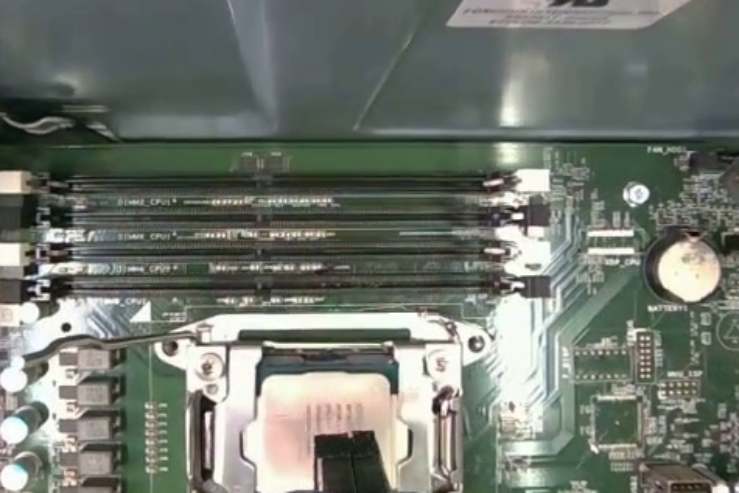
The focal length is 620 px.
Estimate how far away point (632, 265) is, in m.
0.195
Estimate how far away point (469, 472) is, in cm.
19.2
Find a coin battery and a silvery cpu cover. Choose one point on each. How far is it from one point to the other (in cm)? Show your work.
Coin battery: pixel (683, 262), depth: about 19.0 cm
Silvery cpu cover: pixel (218, 414), depth: about 18.3 cm
Offset across the image: about 15.0 cm
Depth offset = 19.0 - 18.3 = 0.7 cm
Total distance = sqrt(offset across the image^2 + depth offset^2) = sqrt(15.0^2 + 0.7^2) = 15.0 cm
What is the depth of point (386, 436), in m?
0.183
